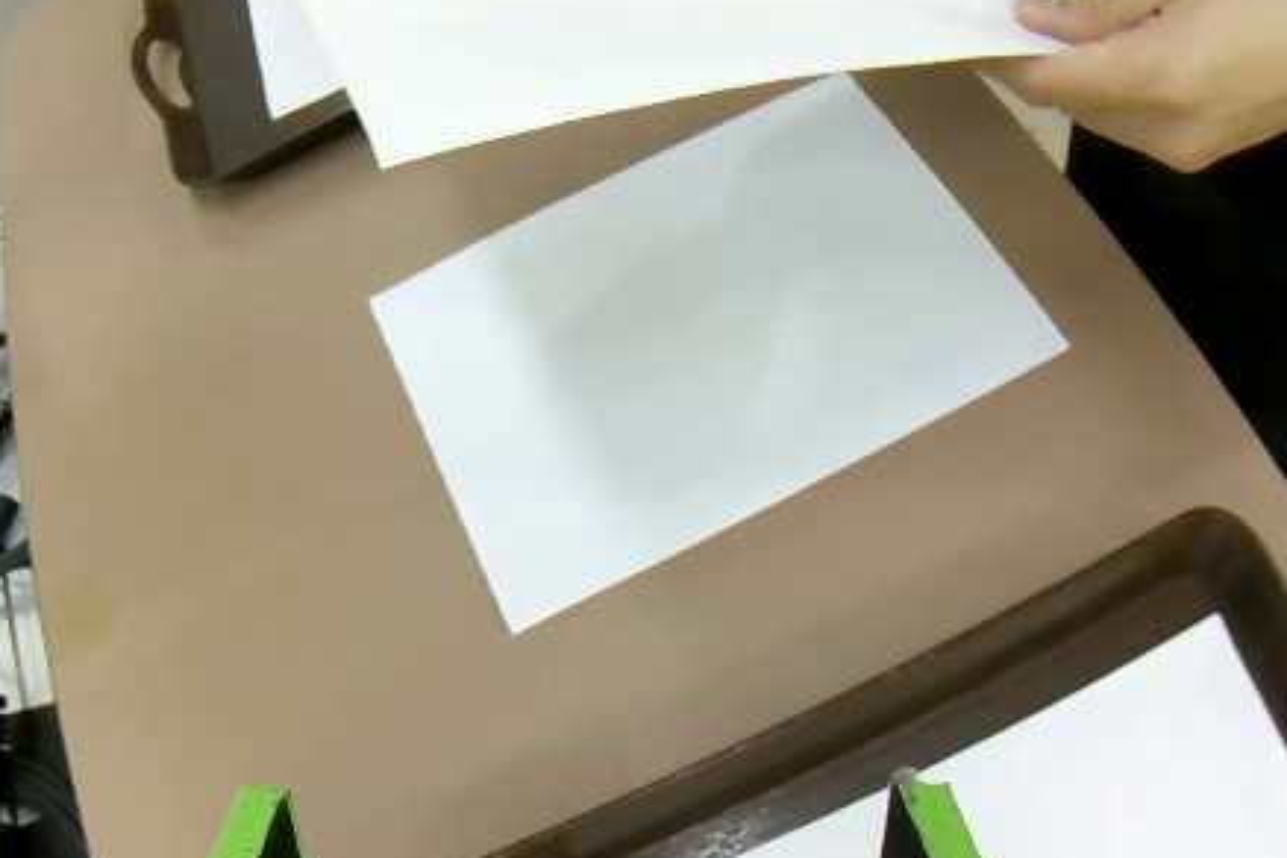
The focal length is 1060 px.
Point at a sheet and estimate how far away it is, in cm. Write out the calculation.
Position in the image: (768, 301)
Edges: (439, 467), (960, 207)
Span in the image = √((960 - 439)² + (467 - 207)²) = 582 px
Actual span ≈ 29.6 cm
Distance from the camera = focal length × actual span / span in the image = 1060 × 29.6 / 582 = 53.9 cm
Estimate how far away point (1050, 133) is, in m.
1.58
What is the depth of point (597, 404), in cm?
50.6
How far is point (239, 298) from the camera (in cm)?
58.0
